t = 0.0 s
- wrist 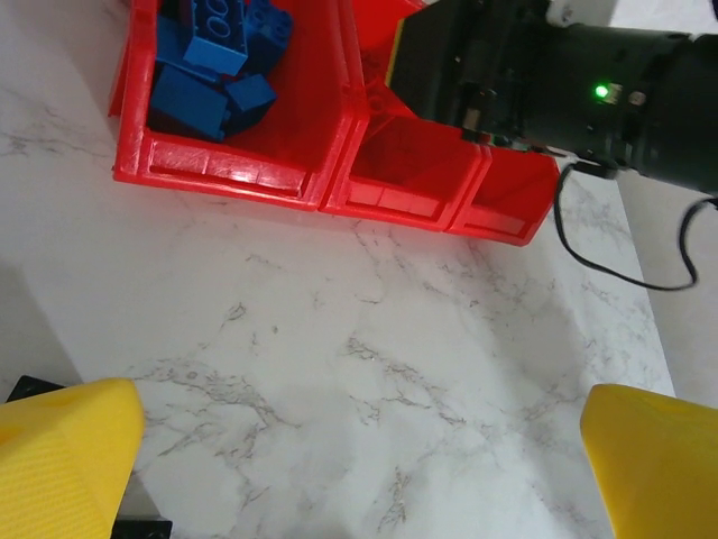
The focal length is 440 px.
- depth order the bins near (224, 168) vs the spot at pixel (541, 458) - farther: spot at pixel (541, 458)
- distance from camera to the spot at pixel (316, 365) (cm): 28.5
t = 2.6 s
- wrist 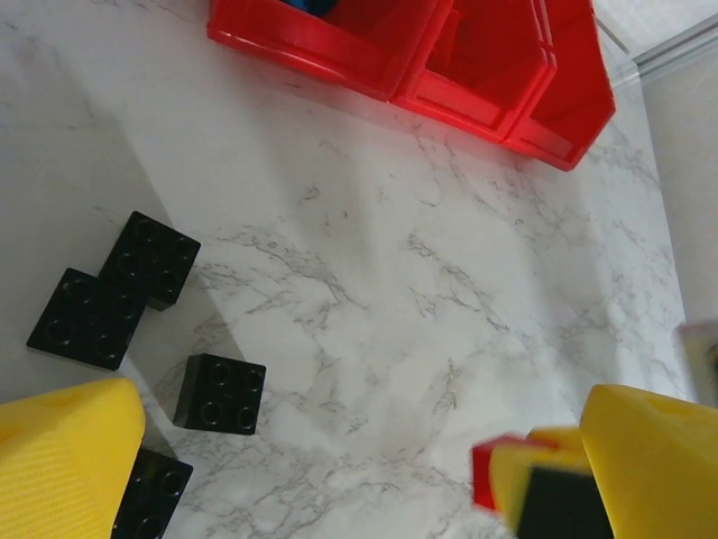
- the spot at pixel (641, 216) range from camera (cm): 61.2
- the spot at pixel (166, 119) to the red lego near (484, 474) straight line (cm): 24.2
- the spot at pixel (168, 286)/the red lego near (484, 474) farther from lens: red lego near (484, 474)
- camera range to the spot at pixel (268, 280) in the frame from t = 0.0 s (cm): 28.3
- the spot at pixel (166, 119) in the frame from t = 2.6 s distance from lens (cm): 22.1
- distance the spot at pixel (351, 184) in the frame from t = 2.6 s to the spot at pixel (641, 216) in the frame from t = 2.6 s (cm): 51.6
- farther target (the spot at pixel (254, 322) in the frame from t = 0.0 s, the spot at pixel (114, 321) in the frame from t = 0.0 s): spot at pixel (254, 322) in the frame from t = 0.0 s
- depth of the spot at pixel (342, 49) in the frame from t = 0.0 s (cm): 27.2
